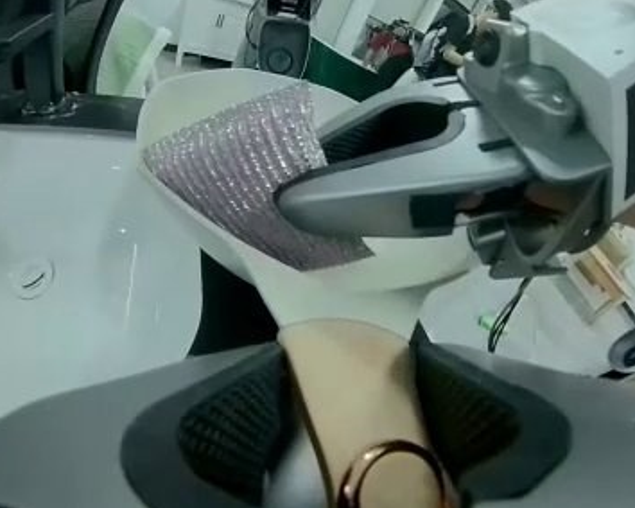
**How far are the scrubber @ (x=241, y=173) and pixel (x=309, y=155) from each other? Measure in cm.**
3.0 cm

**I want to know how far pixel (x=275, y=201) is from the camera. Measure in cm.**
11.5 cm

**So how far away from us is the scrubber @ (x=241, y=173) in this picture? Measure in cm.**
10.8 cm

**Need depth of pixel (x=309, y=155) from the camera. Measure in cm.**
11.0 cm

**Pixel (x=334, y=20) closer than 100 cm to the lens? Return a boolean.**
False

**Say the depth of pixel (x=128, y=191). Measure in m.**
0.247 m

